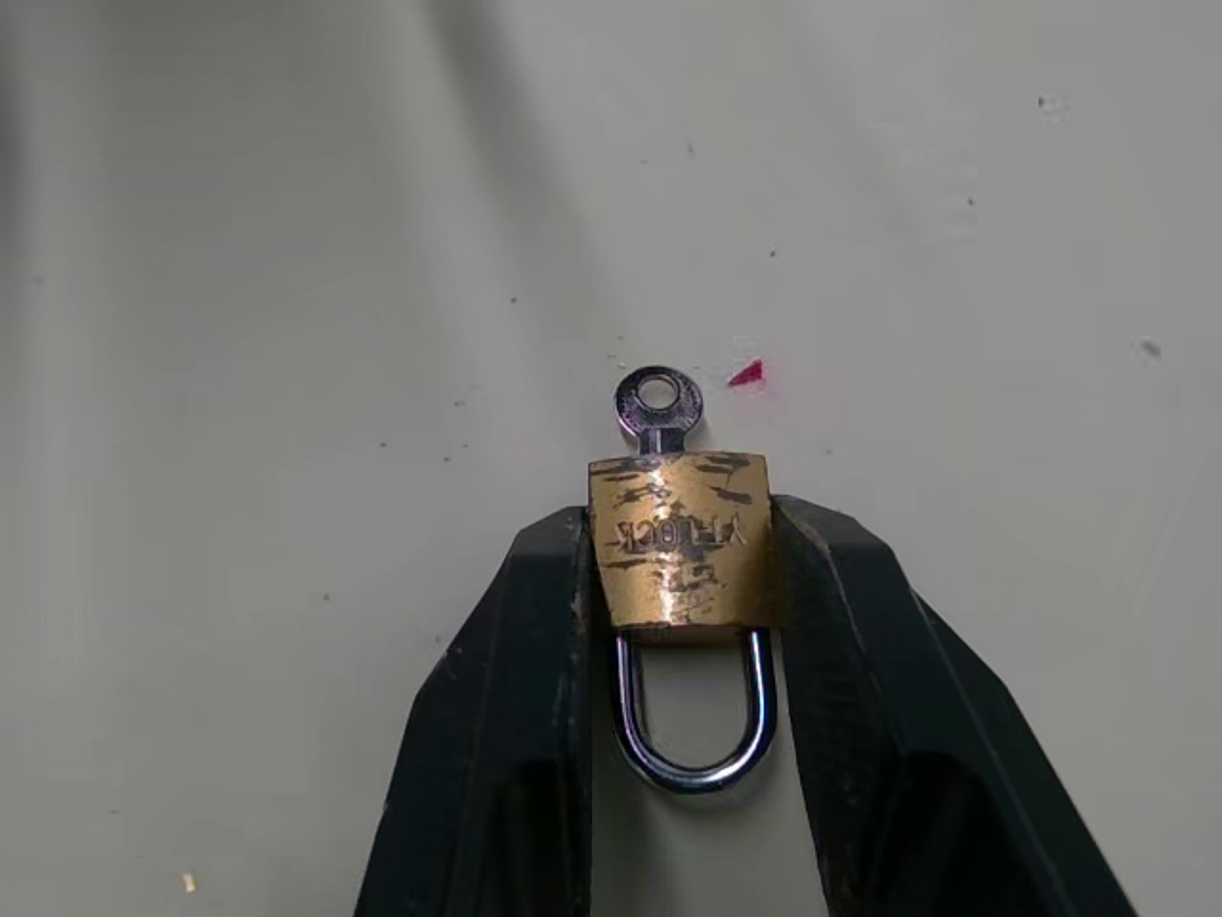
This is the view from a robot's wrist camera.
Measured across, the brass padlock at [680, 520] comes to 2 centimeters.
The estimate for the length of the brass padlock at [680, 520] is 6 centimeters.
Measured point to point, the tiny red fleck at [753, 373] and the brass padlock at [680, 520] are 3 centimeters apart.
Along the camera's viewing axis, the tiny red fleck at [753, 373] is 12 centimeters out.
